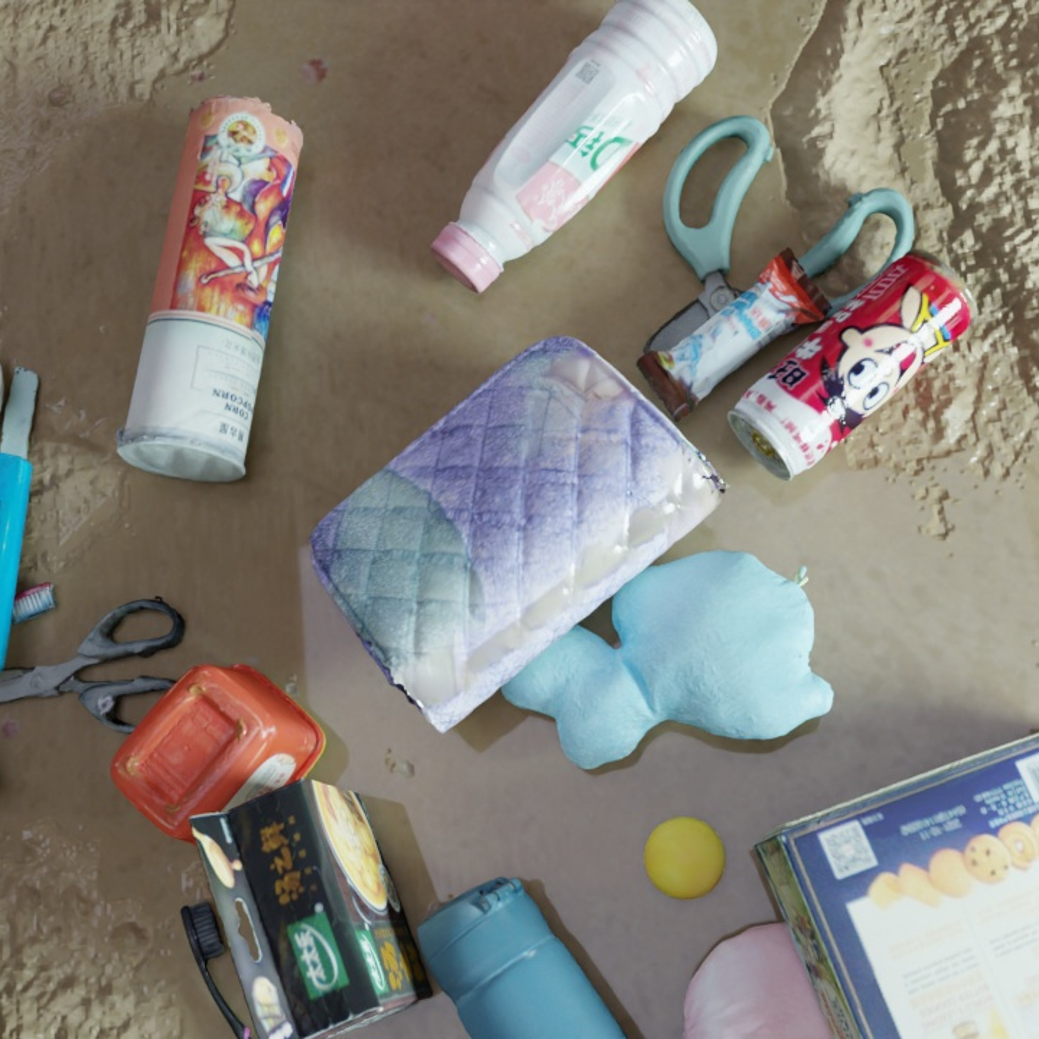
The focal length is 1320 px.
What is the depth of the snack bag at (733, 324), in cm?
72.1
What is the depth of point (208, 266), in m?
0.733
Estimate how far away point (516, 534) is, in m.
0.656
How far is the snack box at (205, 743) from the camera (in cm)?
69.0
